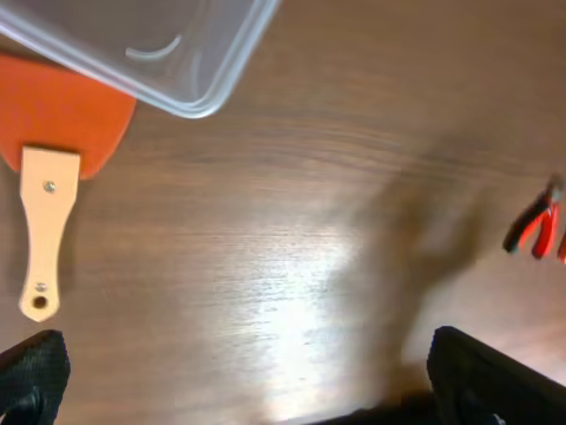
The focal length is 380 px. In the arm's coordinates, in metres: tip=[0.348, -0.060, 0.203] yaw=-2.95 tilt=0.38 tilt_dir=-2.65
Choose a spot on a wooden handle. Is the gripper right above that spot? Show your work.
Wooden handle: at (50, 165)
Going straight down, the gripper lands at: (146, 166)
Gap right in the image ~ -0.063 m
Gap up in the image ~ 0.008 m
Image right, in the arm's axes = (cos(yaw), sin(yaw)) = (cos(-2.95), sin(-2.95)) = (-0.982, -0.190)
Image up, in the arm's axes = (-sin(yaw), cos(yaw)) = (0.190, -0.982)
Move = gap right * image right + gap up * image up = -0.063 * (-0.982, -0.190) + 0.008 * (0.190, -0.982) = (0.063, 0.004) m
New position = tip + move = (0.348, -0.060) + (0.063, 0.004) = (0.411, -0.056) m
Length of the move = sqrt(0.063**2 + 0.004**2) = 0.063 m
Lined up (within 0.02 m)? 0.063 >= 0.02, so no
